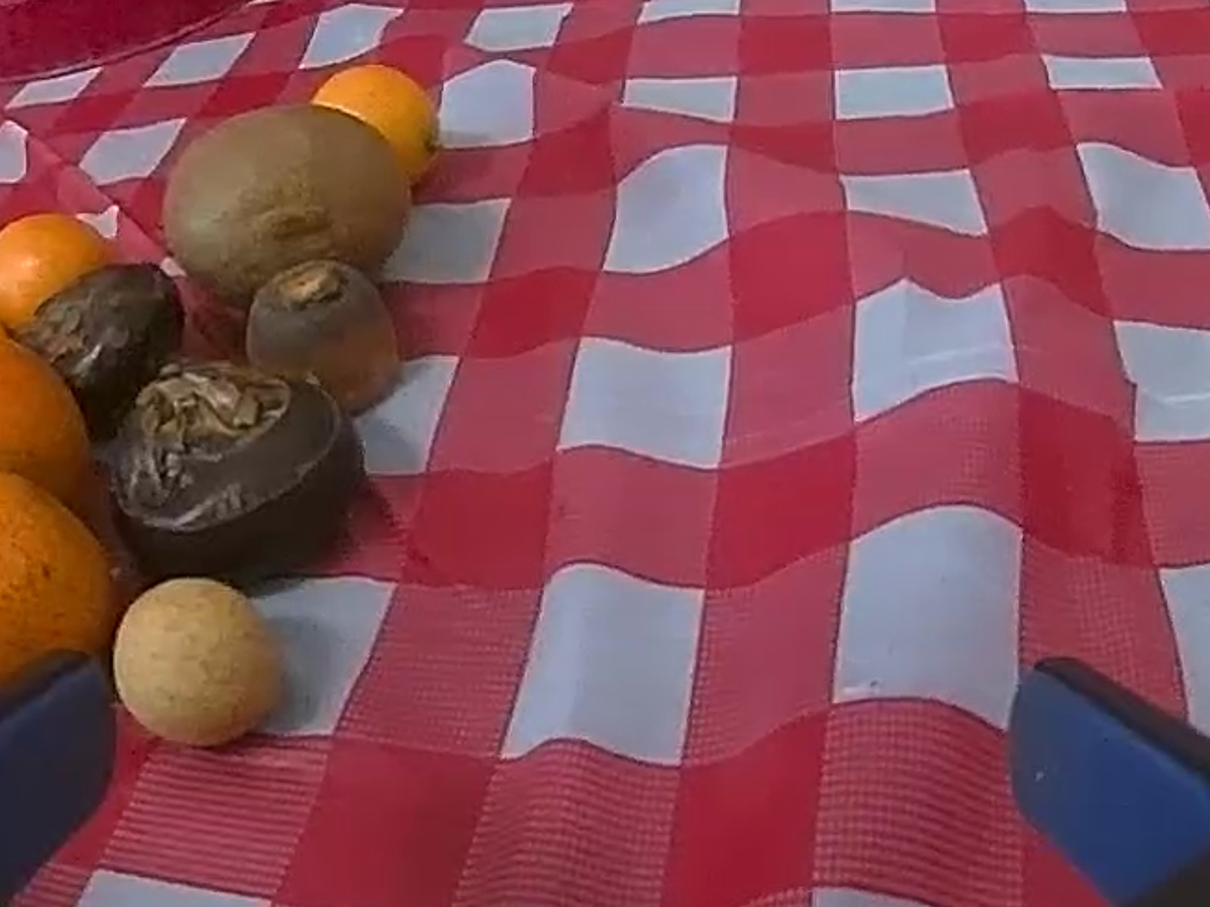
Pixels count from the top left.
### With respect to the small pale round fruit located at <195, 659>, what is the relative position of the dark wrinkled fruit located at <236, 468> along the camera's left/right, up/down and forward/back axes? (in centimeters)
Right 0.0 cm, up 2.7 cm and forward 2.9 cm.

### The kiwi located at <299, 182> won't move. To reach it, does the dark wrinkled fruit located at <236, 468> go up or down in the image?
Up.

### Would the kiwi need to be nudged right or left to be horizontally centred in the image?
Right.

